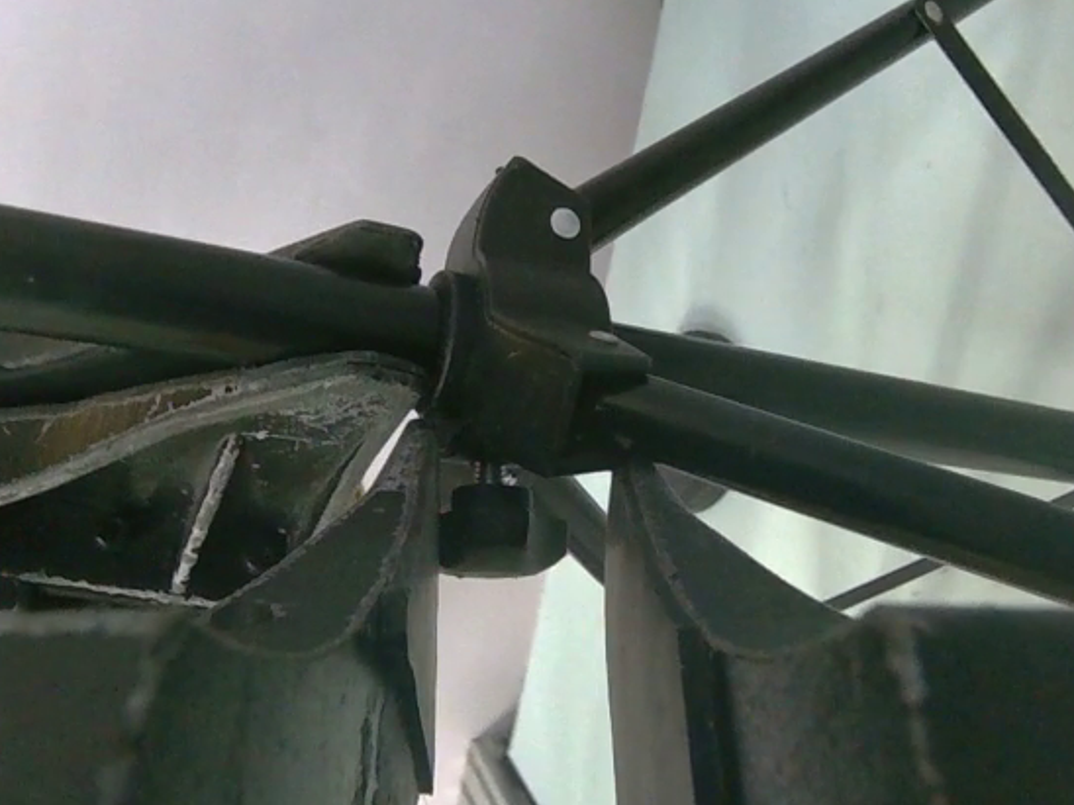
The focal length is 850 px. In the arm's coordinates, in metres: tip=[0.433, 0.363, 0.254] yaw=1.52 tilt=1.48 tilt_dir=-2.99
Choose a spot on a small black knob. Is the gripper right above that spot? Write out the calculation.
Small black knob: pixel (488, 520)
Spot straight below the gripper: (533, 450)
Offset right in the image ≈ 0.001 m
Offset up in the image ≈ -0.013 m
Image right, in the arm's axes = (cos(yaw), sin(yaw)) = (cos(1.52), sin(1.52)) = (0.051, 0.999)
Image up, in the arm's axes = (-sin(yaw), cos(yaw)) = (-0.999, 0.051)
Move = offset right · image right + offset up · image up = 0.001 · (0.051, 0.999) + (-0.013) · (-0.999, 0.051) = (0.013, 0.000) m
Target = tip + move = (0.433, 0.363) + (0.013, 0.000) = (0.446, 0.363) m
Distance to move = √(0.013² + 0.000²) = 0.013 m
Lined up (within 0.02 m)? 0.013 < 0.02, so yes
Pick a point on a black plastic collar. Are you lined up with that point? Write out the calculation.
Black plastic collar: pixel (518, 306)
Spot straight below the gripper: (533, 450)
Offset right in the image ≈ 0.011 m
Offset up in the image ≈ 0.022 m
Image right, in the arm's axes = (cos(yaw), sin(yaw)) = (cos(1.52), sin(1.52)) = (0.051, 0.999)
Image up, in the arm's axes = (-sin(yaw), cos(yaw)) = (-0.999, 0.051)
Move = offset right · image right + offset up · image up = 0.011 · (0.051, 0.999) + 0.022 · (-0.999, 0.051) = (-0.021, 0.012) m
Target = tip + move = (0.433, 0.363) + (-0.021, 0.012) = (0.412, 0.375) m
Distance to move = √((-0.021)² + 0.012²) = 0.024 m
Lined up (within 0.02 m)? 0.024 ≥ 0.02, so no
